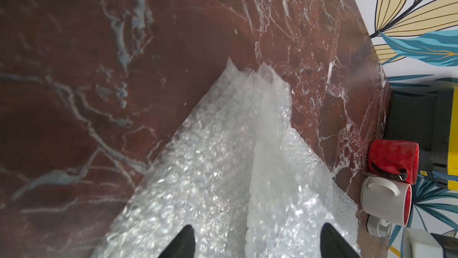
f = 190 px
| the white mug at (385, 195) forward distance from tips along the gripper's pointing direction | 8.8 inches. |
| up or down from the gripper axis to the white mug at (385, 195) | Down. |
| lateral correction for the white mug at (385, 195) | Right. |
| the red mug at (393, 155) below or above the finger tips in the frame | Above. |
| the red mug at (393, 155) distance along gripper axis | 10.6 inches. |
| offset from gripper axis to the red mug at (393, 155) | 11.7 inches to the right and 5.9 inches down. |
